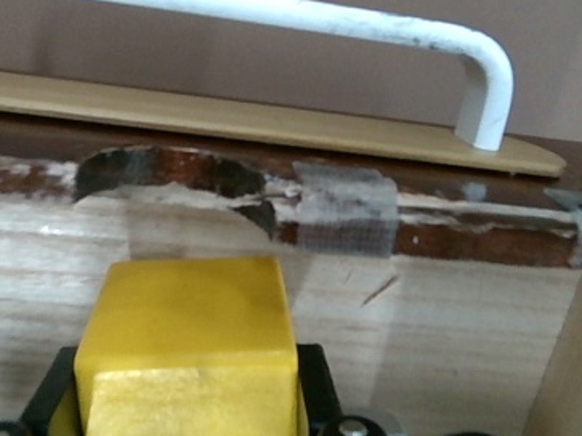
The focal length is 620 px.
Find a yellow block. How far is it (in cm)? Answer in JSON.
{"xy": [186, 366], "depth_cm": 13.6}
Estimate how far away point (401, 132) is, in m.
0.16
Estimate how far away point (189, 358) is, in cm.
13.8
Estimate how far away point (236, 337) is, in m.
0.14
